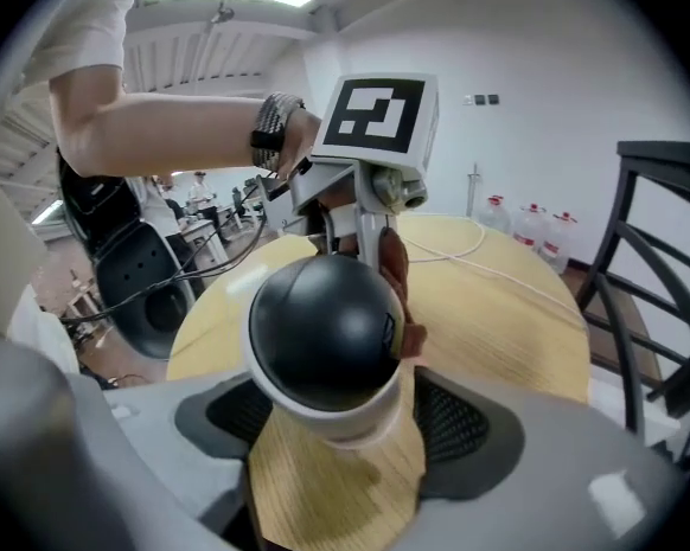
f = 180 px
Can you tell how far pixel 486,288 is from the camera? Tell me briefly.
Close to 22.0cm.
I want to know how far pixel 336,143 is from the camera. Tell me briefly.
Somewhere near 8.3cm.
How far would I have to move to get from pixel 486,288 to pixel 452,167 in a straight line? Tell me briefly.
roughly 178.6cm
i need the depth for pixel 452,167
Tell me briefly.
Maybe 142.6cm.
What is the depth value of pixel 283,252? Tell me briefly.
Roughly 45.0cm.
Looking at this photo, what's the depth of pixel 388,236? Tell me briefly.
Roughly 11.5cm.
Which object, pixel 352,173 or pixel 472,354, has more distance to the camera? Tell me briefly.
Pixel 472,354 is further away.
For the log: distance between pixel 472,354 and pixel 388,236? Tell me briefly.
Just about 15.0cm.
